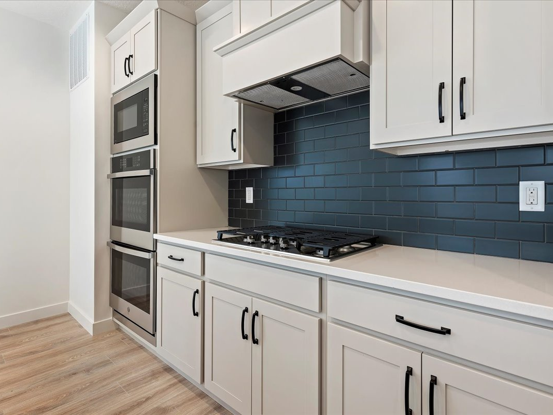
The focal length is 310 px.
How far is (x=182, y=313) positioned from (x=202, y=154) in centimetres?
112

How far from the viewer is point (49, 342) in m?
2.52

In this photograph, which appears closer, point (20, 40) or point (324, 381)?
point (324, 381)

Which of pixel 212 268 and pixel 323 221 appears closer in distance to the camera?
pixel 212 268

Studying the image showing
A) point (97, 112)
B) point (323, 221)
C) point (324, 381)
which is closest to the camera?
point (324, 381)

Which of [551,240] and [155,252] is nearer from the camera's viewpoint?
[551,240]

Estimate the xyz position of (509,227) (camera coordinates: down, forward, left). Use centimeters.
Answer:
(9, 134, -99)

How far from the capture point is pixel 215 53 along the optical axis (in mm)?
2131

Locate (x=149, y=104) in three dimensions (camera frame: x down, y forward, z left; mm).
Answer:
(-739, 2204, 909)

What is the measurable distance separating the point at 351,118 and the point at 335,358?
1.29m

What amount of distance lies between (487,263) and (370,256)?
442mm

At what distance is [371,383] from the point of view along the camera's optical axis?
3.56 feet

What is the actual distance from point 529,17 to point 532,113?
12.4 inches

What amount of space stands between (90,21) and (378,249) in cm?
297

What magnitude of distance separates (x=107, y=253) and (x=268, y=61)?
7.06 ft

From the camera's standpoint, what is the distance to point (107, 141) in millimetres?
2686

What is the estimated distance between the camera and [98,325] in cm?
264

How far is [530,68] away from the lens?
1043mm

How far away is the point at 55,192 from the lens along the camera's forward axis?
9.93ft

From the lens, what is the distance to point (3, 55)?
2.74 metres

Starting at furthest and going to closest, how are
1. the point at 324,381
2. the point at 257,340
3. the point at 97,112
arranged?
1. the point at 97,112
2. the point at 257,340
3. the point at 324,381

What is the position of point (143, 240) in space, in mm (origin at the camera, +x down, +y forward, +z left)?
(244, 2250, 974)

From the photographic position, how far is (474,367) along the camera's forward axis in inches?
35.2
